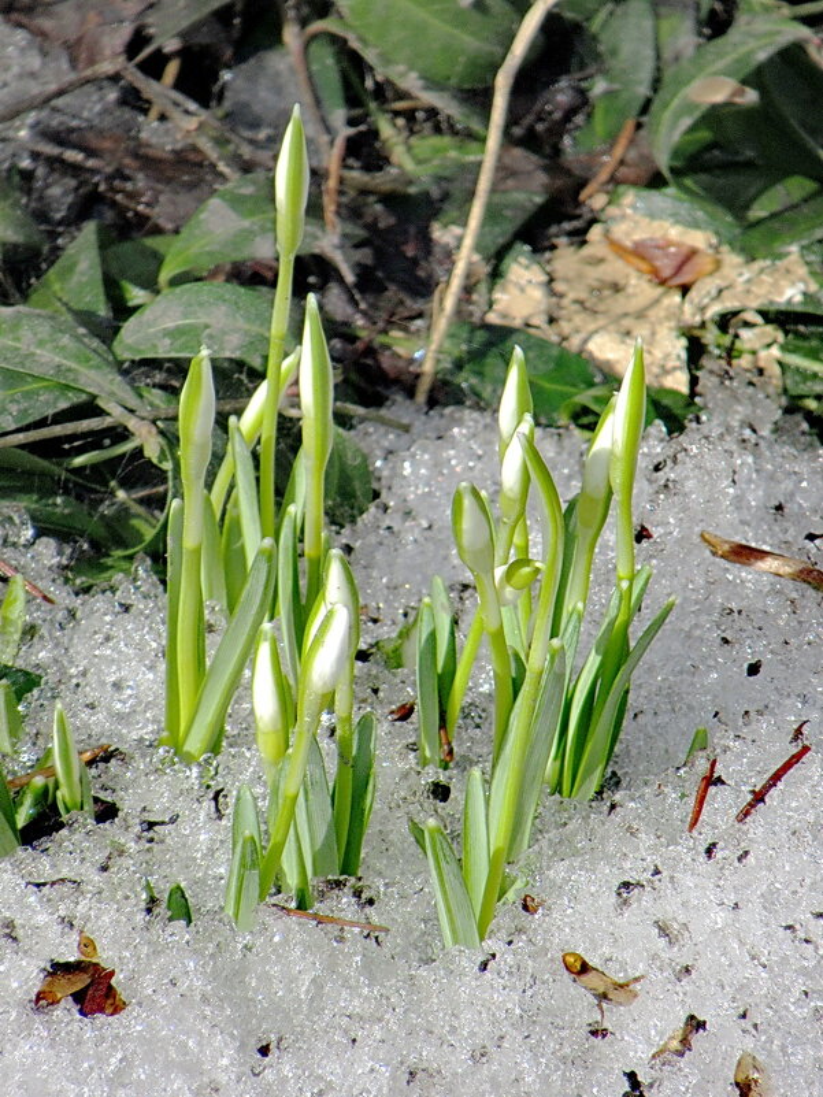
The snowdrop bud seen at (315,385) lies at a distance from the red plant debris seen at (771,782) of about 114 mm.
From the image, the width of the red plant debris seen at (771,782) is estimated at 2 mm.
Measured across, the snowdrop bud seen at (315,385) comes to 6 mm.
